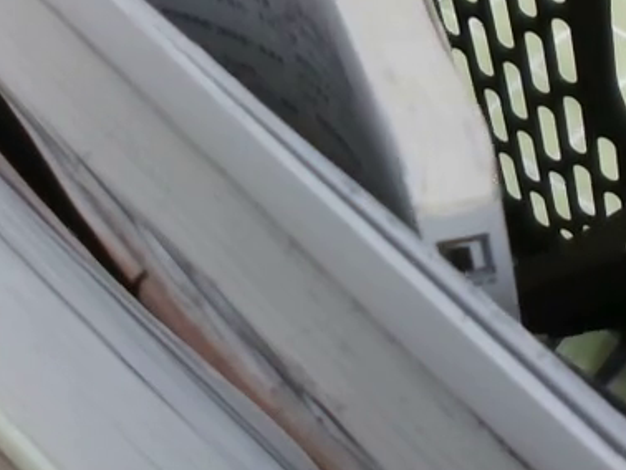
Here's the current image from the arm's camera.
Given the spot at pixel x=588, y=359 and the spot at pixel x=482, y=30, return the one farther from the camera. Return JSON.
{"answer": "spot at pixel x=588, y=359"}
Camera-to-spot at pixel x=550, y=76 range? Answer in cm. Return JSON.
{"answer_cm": 35.6}
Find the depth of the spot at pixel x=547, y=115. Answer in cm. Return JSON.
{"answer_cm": 37.5}
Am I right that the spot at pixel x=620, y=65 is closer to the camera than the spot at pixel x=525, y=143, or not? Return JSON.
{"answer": false}
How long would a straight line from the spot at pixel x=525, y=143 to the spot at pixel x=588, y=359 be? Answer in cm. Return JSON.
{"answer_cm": 10.0}
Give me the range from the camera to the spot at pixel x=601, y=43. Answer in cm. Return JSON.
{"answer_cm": 32.3}
